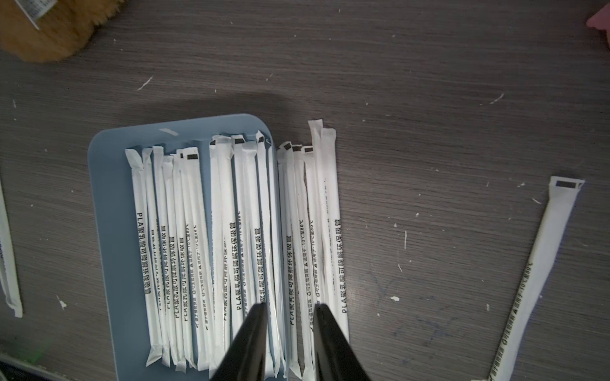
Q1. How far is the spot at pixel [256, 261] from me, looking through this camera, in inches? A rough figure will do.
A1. 9

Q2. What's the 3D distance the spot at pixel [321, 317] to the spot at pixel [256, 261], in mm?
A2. 147

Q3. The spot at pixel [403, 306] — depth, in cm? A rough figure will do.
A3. 21

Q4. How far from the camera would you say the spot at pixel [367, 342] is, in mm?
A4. 220

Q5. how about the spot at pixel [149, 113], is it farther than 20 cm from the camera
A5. Yes

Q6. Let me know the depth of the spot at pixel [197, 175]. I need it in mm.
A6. 226

